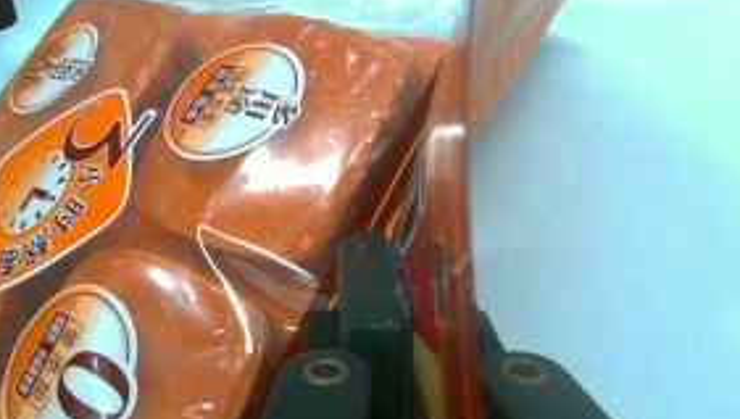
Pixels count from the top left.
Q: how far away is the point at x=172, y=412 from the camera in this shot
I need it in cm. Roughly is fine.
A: 11 cm
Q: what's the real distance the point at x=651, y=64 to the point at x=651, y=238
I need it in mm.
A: 45 mm
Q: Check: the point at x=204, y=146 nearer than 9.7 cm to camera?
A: no
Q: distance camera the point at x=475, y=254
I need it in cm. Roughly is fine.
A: 13 cm
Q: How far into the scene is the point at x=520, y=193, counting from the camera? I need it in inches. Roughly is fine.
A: 5 in
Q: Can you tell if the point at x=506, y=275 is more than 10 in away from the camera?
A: no
